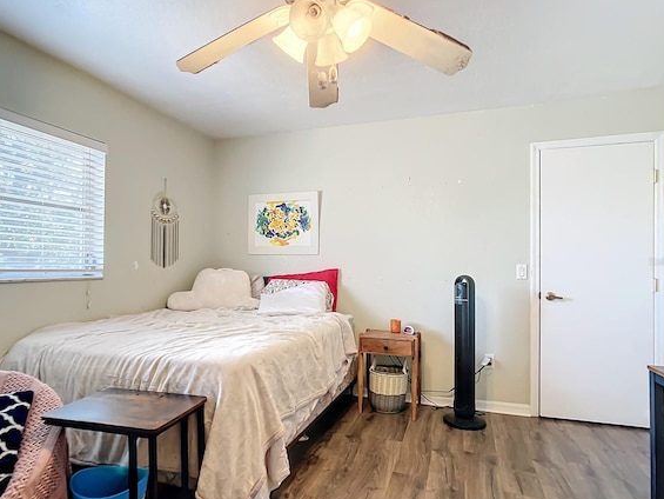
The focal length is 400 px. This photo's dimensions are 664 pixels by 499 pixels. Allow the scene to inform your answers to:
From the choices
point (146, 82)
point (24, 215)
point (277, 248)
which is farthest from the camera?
point (277, 248)

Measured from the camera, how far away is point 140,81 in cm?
272

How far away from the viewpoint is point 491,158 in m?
3.27

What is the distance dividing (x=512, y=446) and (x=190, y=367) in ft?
6.87

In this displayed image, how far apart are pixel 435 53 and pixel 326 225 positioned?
212cm

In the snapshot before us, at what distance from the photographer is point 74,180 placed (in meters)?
2.56

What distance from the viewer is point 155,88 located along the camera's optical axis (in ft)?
9.32

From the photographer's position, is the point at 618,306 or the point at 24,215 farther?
the point at 618,306

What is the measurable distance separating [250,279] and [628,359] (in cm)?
307

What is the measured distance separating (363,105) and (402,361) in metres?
2.12

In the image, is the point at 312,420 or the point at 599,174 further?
the point at 599,174

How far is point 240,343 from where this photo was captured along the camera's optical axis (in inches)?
77.3

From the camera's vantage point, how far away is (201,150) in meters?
3.87

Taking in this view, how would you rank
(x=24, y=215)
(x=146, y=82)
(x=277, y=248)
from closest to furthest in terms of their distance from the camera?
(x=24, y=215) → (x=146, y=82) → (x=277, y=248)

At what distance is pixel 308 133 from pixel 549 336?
8.72ft

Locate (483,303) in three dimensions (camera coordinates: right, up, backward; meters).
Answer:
(1.22, -0.43, -3.22)

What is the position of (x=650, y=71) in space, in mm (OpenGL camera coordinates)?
(2040, 1140, -2655)

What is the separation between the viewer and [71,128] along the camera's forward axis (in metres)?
2.52

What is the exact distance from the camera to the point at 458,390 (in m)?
2.90

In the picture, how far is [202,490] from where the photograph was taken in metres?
1.46

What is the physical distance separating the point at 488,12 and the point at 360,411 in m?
2.71

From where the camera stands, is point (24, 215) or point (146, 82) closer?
point (24, 215)

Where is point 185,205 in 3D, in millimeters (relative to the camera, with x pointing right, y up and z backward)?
(-1358, 404, -3611)
